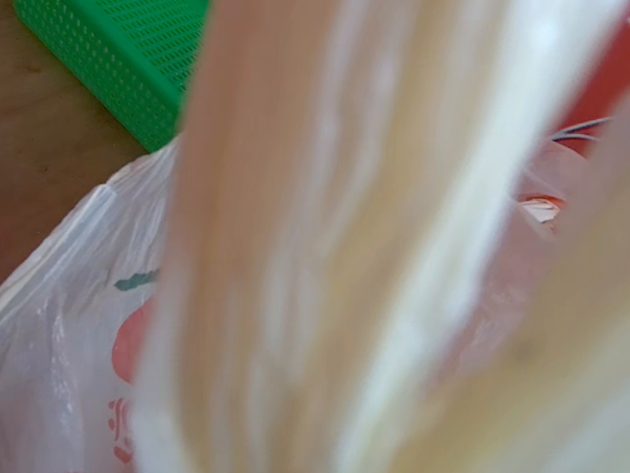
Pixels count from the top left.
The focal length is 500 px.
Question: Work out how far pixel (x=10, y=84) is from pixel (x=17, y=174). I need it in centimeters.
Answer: 8.1 centimeters.

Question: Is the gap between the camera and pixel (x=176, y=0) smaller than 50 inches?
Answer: Yep.

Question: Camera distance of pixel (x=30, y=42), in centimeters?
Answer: 38.9 centimeters.

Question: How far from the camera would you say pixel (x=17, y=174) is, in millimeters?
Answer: 331 millimeters.

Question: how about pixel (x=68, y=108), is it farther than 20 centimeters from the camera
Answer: Yep.

